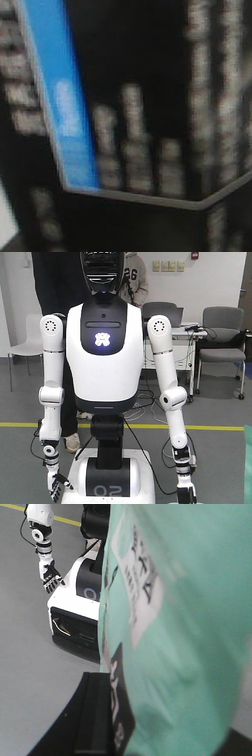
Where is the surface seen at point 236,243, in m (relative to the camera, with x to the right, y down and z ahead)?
(0.013, 0.014, 0.069)

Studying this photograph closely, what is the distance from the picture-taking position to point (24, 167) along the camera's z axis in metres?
0.063

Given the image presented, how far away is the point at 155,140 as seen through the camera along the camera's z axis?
0.191 ft

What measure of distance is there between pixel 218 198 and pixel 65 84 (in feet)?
0.068

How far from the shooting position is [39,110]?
58mm

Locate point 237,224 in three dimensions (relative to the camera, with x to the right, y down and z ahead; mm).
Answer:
(13, 11, 67)

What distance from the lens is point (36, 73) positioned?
0.185 feet

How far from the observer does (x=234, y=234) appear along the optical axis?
6.8 centimetres

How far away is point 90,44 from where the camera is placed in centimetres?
5.4

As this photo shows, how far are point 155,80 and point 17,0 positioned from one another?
0.014 m

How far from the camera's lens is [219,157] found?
0.060m

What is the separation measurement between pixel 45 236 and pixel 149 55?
0.027m

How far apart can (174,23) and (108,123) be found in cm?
1.2

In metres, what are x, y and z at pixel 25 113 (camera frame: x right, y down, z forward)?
(-0.010, -0.001, 0.059)

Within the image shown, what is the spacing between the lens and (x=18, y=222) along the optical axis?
6.9 cm

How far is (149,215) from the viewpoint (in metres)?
0.064

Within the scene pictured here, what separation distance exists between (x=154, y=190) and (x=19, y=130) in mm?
15
